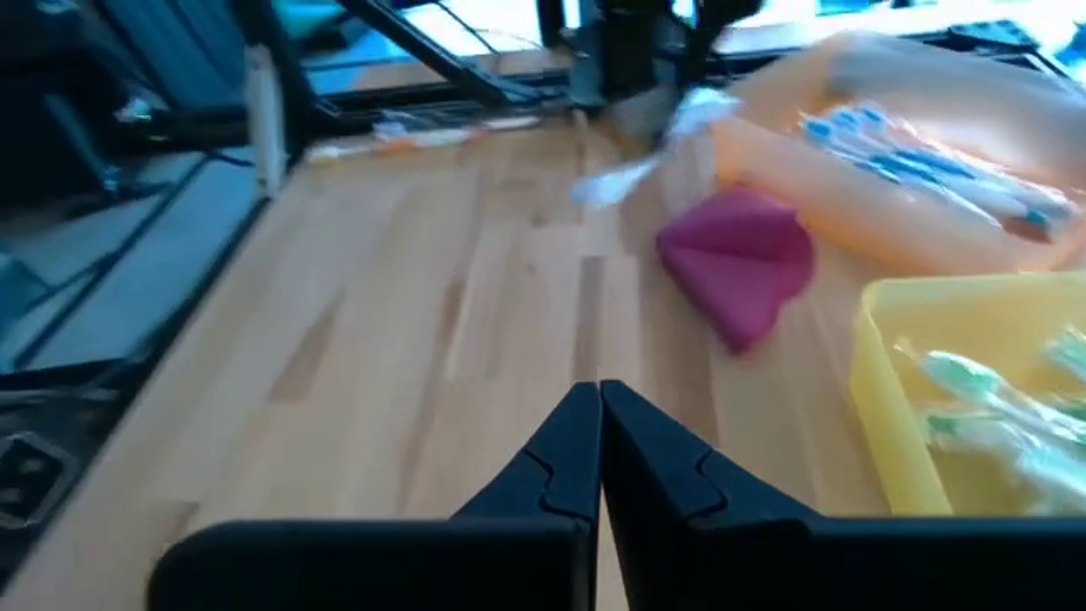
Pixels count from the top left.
(1) Grasp planning: width of the magenta cloth in cm? A rough figure will do.
Solution: about 9 centimeters
(2) In this picture, how far from the camera is the yellow bin in cm? A rough figure will do.
Solution: about 29 centimeters
(3) What's the depth of the magenta cloth in this frame in cm? A rough figure will do.
Solution: about 39 centimeters
